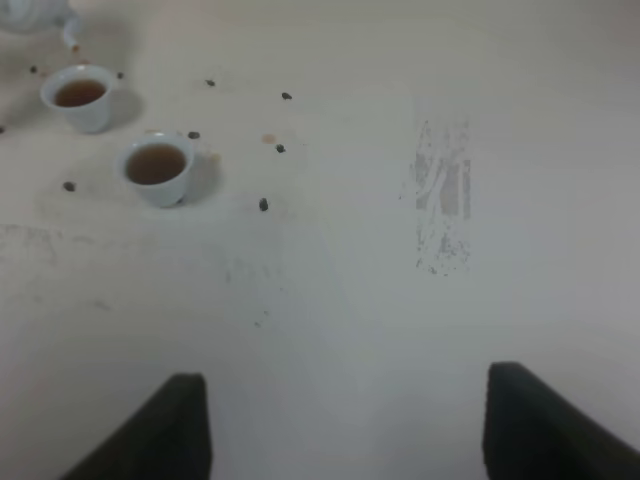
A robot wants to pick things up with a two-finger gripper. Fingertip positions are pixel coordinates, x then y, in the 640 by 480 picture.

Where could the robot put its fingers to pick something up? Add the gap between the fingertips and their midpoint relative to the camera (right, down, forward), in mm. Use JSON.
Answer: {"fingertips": [[105, 197], [216, 165]], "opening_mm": 67, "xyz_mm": [-95, -25, 304]}

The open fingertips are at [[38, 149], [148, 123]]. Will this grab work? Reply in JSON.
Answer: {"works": false, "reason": "slips"}

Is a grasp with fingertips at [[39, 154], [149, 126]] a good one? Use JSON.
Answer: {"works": false, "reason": "slips"}

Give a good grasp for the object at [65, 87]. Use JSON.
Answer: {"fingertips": [[36, 126], [136, 95]]}

